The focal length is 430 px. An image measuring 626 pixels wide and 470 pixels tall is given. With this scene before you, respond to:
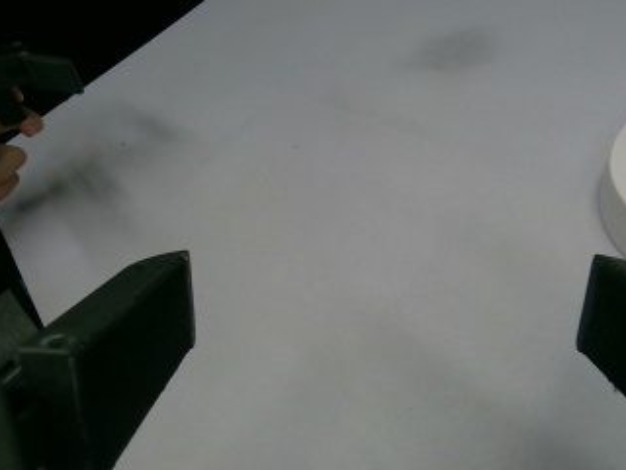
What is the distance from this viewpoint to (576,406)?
15.8cm

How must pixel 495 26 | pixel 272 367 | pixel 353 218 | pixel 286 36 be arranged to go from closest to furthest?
pixel 272 367
pixel 353 218
pixel 495 26
pixel 286 36

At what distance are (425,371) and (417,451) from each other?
0.034 metres

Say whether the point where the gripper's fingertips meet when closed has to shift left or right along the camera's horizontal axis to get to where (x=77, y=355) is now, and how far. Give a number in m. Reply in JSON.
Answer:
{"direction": "left", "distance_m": 0.048}

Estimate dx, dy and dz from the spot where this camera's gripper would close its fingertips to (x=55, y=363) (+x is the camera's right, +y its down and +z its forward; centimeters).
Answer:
(-5.1, 1.1, -5.3)

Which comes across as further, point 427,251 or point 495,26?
point 495,26

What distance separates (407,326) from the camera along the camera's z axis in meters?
0.205

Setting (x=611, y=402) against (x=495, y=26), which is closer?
(x=611, y=402)

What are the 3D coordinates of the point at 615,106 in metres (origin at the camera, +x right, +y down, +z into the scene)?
(0.175, -0.074, 0.233)

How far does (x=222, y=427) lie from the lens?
21.2cm

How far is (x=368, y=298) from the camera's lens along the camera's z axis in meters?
0.223

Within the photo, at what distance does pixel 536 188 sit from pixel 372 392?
13.8 cm

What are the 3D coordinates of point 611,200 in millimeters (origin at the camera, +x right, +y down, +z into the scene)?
(133, -15, 180)

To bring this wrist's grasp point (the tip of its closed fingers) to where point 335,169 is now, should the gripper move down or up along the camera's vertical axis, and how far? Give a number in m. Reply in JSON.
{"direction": "up", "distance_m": 0.051}

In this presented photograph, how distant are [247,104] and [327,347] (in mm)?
252

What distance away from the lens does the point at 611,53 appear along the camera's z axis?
258mm

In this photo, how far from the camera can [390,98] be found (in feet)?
1.031

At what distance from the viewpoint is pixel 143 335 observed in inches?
2.93

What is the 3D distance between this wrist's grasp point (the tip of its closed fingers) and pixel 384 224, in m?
0.139

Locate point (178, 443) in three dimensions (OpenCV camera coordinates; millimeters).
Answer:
(-66, 104, 216)

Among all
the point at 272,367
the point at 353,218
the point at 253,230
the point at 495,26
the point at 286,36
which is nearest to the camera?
the point at 272,367

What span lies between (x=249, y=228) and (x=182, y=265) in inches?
7.86

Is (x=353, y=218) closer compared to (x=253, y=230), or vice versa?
(x=353, y=218)

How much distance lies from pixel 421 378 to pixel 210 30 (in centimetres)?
49.0

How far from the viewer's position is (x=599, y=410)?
0.508ft

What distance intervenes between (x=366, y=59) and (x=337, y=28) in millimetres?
75

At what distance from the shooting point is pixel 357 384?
0.651 feet
